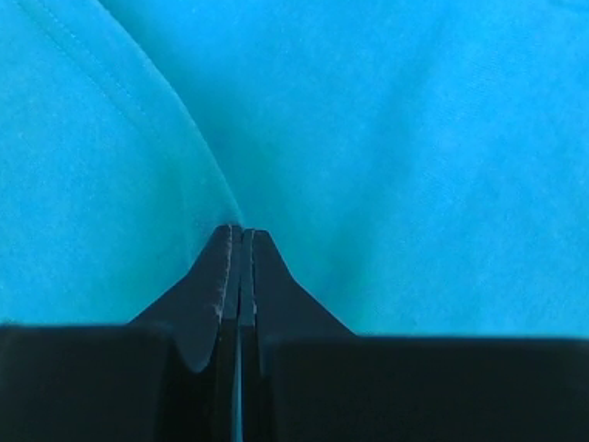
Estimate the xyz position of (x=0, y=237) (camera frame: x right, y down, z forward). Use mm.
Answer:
(-77, 4, 154)

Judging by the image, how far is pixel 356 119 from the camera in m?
0.179

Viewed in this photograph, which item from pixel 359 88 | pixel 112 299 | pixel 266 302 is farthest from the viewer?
pixel 359 88

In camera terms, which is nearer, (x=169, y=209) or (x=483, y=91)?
(x=169, y=209)

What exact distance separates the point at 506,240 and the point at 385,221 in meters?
0.036

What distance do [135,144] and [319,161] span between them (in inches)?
2.06

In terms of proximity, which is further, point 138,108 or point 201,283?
point 138,108

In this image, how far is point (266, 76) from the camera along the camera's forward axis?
0.176 metres

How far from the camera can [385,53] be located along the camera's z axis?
7.21 inches

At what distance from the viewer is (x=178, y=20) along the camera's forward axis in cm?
17.4

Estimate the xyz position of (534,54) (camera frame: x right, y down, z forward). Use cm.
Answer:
(7.4, -5.2, 18.9)

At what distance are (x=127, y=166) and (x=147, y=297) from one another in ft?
0.116

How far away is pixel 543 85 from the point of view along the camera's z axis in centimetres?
18.9

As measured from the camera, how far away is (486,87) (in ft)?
0.608

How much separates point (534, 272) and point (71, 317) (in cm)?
12.9

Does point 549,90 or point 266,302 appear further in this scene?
point 549,90

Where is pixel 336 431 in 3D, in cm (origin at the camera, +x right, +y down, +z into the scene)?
(0.2, 1.1, 3.3)

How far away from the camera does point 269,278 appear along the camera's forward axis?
109mm

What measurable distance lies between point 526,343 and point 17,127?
0.497 feet

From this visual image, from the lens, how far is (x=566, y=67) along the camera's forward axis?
0.625 ft

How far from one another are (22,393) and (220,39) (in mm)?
156

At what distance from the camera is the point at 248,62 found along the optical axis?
6.93 inches

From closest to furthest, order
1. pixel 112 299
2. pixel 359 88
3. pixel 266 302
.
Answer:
pixel 266 302
pixel 112 299
pixel 359 88
